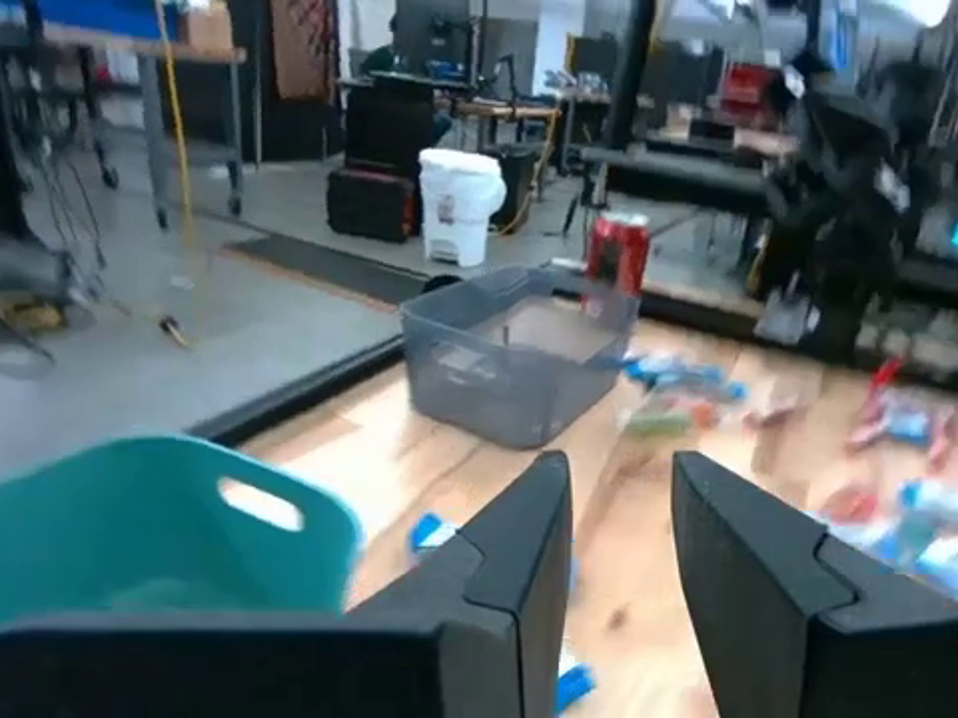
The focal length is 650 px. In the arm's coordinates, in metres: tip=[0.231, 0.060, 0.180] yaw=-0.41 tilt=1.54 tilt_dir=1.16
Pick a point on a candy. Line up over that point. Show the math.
Candy: pixel (939, 527)
Spot straight below the gripper: below the image
Error right in the image ≈ 0.283 m
Error up in the image ≈ 0.283 m
Image right, in the arm's axes = (cos(yaw), sin(yaw)) = (cos(-0.41), sin(-0.41)) = (0.917, -0.399)
Image up, in the arm's axes = (-sin(yaw), cos(yaw)) = (0.399, 0.917)
Move = error right * image right + error up * image up = 0.283 * (0.917, -0.399) + 0.283 * (0.399, 0.917) = (0.372, 0.147) m
Target = tip + move = (0.231, 0.060) + (0.372, 0.147) = (0.603, 0.207) m
Length of the move = sqrt(0.372^2 + 0.147^2) = 0.400 m
Lined up already (within 0.02 m)? 0.400 >= 0.02, so no
